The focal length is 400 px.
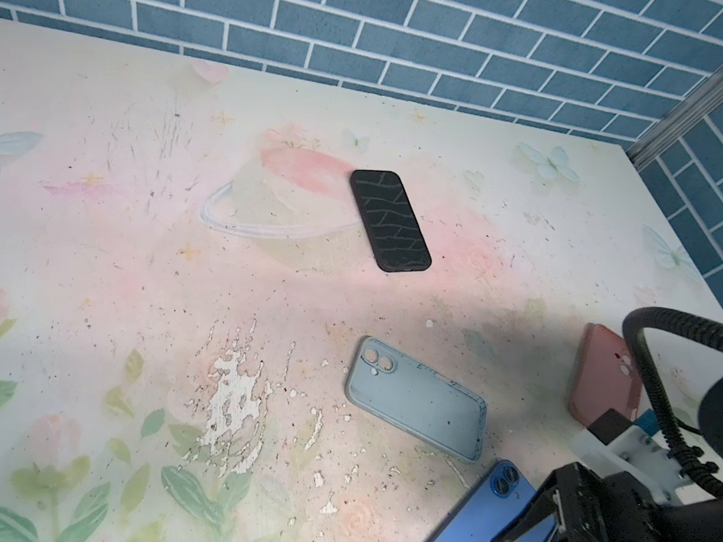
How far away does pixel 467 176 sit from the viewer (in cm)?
68.6

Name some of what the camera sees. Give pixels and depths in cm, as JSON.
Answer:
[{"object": "pink case", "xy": [602, 382], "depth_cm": 54.1}, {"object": "pale teal phone case", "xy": [415, 399], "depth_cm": 42.1}]

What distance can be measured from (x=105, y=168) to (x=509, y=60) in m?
0.627

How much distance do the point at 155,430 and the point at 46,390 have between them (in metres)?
0.097

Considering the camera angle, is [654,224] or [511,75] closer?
[511,75]

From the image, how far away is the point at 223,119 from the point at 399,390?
402 mm

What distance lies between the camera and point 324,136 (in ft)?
1.982

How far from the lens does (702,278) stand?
840 mm

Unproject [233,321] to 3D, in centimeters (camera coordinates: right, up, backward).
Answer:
(-13.2, -4.9, -38.5)

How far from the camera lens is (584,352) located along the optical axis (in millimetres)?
559

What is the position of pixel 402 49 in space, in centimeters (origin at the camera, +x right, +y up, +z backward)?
(4.9, 30.1, -67.1)

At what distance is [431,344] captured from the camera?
0.471 meters

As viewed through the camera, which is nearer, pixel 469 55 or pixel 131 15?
pixel 131 15

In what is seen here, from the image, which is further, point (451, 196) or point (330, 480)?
point (451, 196)

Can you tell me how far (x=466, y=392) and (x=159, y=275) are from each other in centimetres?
35.1

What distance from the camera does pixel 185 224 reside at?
1.404 ft

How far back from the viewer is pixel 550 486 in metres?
0.280

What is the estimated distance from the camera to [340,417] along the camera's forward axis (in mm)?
375
